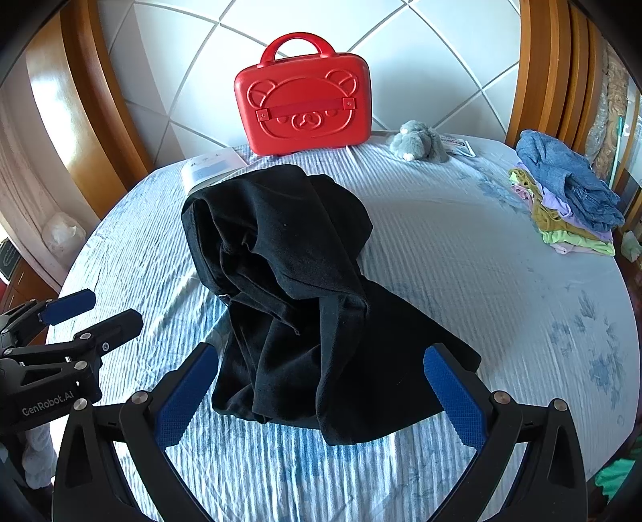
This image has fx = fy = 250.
Between the spot at (489, 155) and the spot at (316, 188), the lens is nearest to the spot at (316, 188).
The spot at (194, 362) sits 0.094 m from the camera.
The spot at (247, 346) sits 0.278 m from the camera.
The actual distance between the spot at (194, 362) and the spot at (489, 155) is close to 0.752 m.
The spot at (453, 217) sits 0.374 m from the camera.
The camera sees the spot at (279, 459) at a depth of 0.206 m.
From the viewpoint of this photo, the spot at (301, 270) is 0.202 m away.
